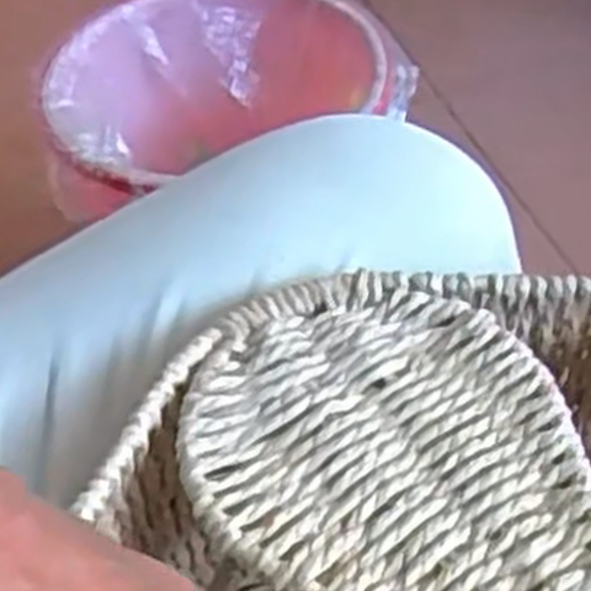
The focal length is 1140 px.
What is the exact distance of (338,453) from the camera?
1.058ft

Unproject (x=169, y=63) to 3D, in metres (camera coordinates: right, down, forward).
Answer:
(-0.098, -0.182, 0.924)

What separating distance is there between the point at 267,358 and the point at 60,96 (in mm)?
525

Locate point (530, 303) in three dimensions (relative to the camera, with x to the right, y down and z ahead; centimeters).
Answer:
(7.8, 0.3, 37.4)

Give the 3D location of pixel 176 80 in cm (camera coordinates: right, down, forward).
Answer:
(-9.3, -17.0, 93.0)

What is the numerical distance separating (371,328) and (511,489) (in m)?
0.072

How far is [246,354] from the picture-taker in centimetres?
34.7

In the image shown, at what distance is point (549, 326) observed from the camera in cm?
38.0

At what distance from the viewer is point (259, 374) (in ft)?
1.127

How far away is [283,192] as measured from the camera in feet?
1.357

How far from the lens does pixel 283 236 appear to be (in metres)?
0.396

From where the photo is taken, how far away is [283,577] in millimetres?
295

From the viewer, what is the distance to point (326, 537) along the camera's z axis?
301 mm

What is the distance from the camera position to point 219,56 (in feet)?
3.012
